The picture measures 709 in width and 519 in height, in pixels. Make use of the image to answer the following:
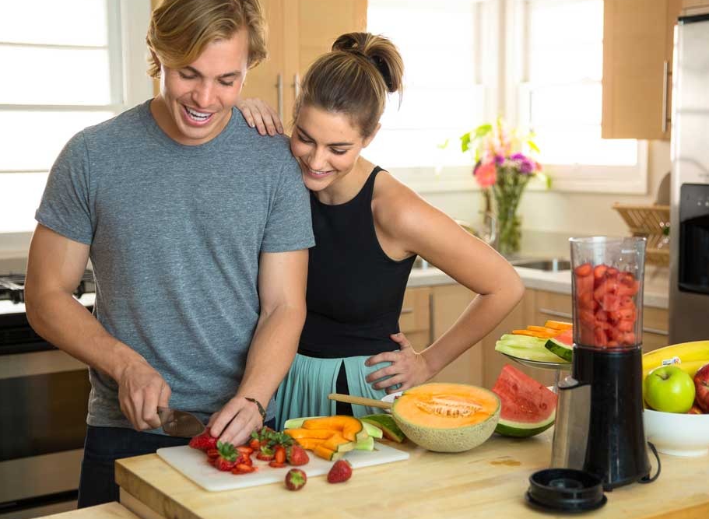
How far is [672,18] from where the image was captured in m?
3.58

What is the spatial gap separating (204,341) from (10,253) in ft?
6.53

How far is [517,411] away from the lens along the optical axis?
1734mm

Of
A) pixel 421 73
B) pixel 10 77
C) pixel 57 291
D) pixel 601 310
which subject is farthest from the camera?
pixel 421 73

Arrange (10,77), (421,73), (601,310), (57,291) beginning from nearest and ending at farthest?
(601,310), (57,291), (10,77), (421,73)

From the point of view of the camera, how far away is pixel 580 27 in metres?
4.62

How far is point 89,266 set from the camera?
12.1ft

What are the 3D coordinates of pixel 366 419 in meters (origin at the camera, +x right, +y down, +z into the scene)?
(0.02, 0.29, 1.73)

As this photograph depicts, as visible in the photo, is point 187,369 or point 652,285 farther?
point 652,285

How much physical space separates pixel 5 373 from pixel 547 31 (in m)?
3.18

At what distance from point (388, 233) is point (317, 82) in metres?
0.36

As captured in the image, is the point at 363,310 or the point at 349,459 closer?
the point at 349,459

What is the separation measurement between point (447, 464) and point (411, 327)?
7.80 feet

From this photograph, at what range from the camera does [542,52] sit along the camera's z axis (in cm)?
485

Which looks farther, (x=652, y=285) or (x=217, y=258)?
(x=652, y=285)

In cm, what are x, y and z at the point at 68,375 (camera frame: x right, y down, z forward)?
(-93, 38, 306)

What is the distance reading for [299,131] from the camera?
6.30ft

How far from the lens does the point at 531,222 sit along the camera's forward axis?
491 centimetres

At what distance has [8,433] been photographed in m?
3.00

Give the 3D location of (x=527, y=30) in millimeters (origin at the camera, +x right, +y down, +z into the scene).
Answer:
(910, -1205, 4921)

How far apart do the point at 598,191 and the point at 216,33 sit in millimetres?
3129

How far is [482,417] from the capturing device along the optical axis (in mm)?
1581

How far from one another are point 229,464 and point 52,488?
1807 mm
